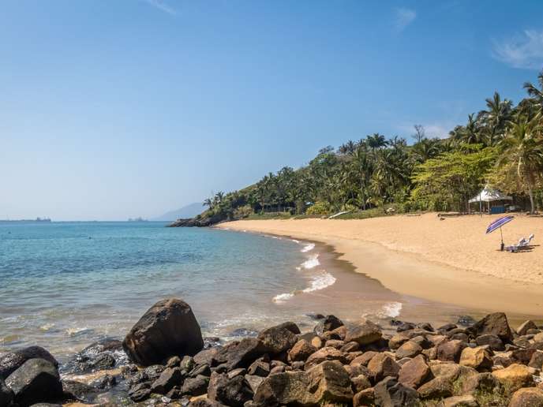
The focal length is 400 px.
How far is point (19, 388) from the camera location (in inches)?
275

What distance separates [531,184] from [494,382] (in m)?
36.4

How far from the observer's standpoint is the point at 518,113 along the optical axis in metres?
54.2

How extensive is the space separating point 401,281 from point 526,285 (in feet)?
16.2

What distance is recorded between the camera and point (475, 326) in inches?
368

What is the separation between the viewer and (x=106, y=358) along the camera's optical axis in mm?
9084

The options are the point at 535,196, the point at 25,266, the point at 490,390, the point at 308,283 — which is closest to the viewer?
the point at 490,390

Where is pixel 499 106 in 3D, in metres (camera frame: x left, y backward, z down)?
(-37.88, -65.13, -16.01)

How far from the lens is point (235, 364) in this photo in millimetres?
8023

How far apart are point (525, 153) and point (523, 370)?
3409 cm

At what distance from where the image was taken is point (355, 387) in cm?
626

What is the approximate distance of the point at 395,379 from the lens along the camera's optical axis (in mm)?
6336

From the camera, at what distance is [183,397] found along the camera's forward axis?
717cm

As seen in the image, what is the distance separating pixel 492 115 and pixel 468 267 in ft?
185

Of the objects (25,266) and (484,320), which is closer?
(484,320)

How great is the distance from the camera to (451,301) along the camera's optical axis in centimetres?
1415

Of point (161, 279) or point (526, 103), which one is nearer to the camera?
point (161, 279)

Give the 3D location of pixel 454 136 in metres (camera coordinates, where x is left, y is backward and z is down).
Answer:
(-34.55, -74.45, -12.59)

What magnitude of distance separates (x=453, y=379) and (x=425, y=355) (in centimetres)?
166

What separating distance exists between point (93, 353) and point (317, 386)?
6.16 meters

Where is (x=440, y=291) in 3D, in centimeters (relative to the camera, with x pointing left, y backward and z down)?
(-674, -1576, 352)

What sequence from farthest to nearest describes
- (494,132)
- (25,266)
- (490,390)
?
(494,132)
(25,266)
(490,390)

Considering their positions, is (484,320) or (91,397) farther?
(484,320)
